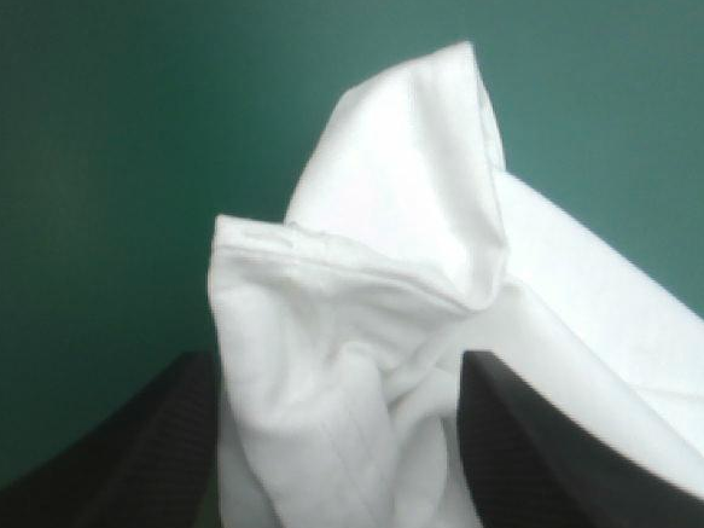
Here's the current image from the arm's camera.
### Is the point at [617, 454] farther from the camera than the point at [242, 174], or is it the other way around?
The point at [242, 174]

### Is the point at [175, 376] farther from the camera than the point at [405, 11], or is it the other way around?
The point at [405, 11]

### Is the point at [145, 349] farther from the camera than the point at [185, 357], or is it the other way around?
The point at [145, 349]

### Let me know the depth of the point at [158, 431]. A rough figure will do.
~88 mm

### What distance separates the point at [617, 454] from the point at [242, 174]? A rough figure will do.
~135 mm

